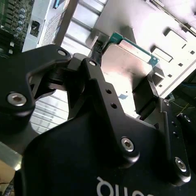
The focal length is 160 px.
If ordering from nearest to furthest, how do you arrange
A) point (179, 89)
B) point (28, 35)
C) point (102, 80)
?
point (102, 80)
point (28, 35)
point (179, 89)

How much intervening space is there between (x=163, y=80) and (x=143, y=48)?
0.122 meters

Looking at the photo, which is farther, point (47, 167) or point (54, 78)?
point (54, 78)

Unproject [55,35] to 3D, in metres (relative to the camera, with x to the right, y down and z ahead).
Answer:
(-0.090, -0.132, 0.348)

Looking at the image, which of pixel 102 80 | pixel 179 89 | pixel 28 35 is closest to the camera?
pixel 102 80

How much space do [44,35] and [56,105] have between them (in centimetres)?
31.9

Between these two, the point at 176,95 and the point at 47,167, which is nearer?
the point at 47,167

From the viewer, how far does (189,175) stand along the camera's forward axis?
0.071 m

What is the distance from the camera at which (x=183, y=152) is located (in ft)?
0.268

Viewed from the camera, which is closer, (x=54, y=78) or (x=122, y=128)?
(x=122, y=128)

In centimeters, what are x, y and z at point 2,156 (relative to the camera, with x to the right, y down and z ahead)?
(-3.7, 2.2, 6.4)

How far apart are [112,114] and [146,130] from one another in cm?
2.9

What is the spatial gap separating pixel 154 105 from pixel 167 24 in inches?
11.51

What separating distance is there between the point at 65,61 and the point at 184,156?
0.285 feet

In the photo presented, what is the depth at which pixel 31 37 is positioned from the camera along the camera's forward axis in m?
0.216

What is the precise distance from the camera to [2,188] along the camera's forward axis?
1317 millimetres

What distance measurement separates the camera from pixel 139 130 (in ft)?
0.295

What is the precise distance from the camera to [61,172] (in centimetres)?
5.6

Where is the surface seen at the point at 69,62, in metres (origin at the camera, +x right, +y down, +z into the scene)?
(-0.019, -0.024, 0.110)

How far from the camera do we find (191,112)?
1595 mm

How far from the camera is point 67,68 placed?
4.21 inches

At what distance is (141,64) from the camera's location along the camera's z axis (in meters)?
0.139
